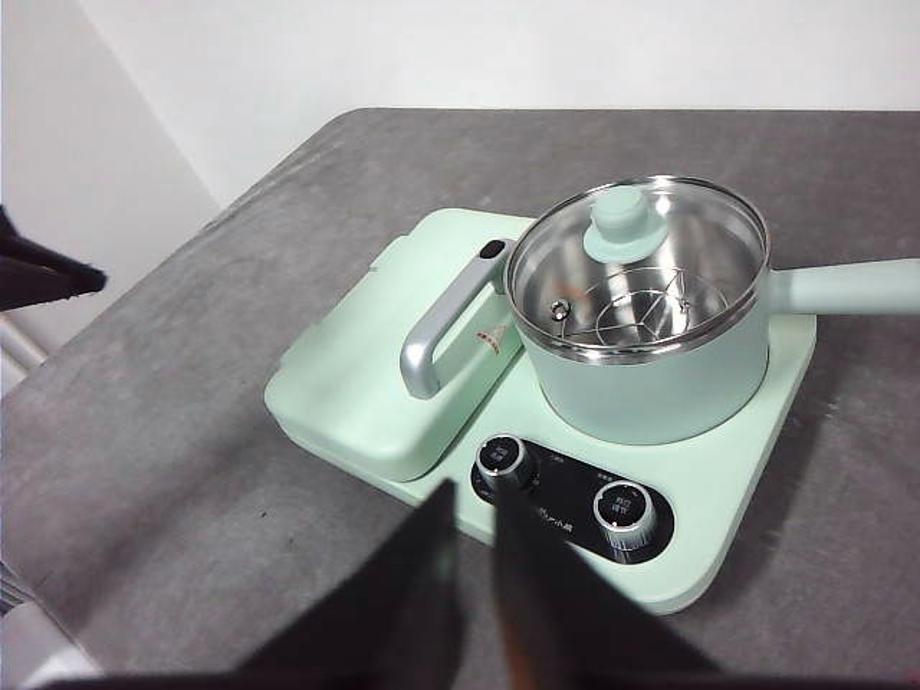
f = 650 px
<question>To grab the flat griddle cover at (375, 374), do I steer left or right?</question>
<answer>Left</answer>
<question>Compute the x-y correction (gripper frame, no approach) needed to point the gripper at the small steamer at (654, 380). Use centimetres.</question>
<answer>Right: 10.0 centimetres and down: 7.6 centimetres</answer>
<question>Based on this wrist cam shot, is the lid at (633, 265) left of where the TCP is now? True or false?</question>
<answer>False</answer>
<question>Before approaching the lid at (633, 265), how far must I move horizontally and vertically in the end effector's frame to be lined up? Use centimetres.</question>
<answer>Right: 9.5 centimetres and down: 2.4 centimetres</answer>
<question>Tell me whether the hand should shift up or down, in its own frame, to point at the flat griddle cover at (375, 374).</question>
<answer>Down</answer>
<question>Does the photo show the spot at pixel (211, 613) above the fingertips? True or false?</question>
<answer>False</answer>
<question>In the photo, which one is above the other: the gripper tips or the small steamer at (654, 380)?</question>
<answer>The small steamer at (654, 380)</answer>
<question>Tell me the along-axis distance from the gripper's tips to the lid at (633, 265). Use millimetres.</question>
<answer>269 millimetres</answer>
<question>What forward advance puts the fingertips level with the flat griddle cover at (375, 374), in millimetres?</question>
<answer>333 millimetres</answer>
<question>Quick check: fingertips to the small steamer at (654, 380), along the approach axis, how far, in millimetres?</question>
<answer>221 millimetres</answer>
